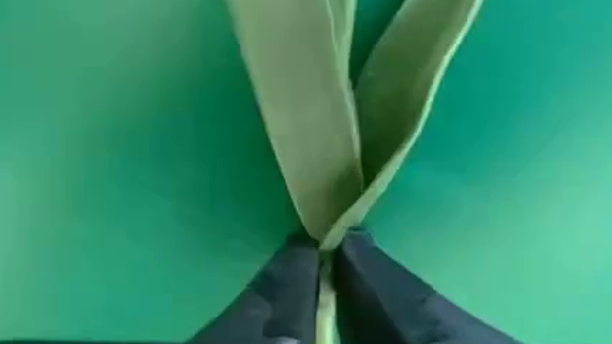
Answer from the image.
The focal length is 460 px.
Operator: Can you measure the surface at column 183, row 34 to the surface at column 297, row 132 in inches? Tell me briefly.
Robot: Straight line: 1.2 inches.
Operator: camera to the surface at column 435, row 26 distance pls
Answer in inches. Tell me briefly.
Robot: The surface at column 435, row 26 sits about 3.6 inches away.
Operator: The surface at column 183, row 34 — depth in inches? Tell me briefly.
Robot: It's roughly 3.5 inches from the lens.
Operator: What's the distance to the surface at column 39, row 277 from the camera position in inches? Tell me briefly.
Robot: Approximately 4.1 inches.
